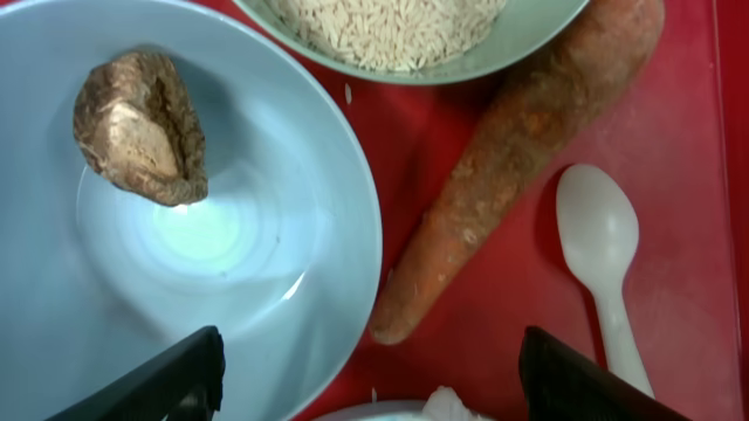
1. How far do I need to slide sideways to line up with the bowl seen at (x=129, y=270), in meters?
0.09 meters to the left or so.
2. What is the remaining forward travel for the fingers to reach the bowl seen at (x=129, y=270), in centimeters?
Estimated 4 centimeters.
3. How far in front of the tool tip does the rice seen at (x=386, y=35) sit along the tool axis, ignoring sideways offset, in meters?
Around 0.06 meters to go.
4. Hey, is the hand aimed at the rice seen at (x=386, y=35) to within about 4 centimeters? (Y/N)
N
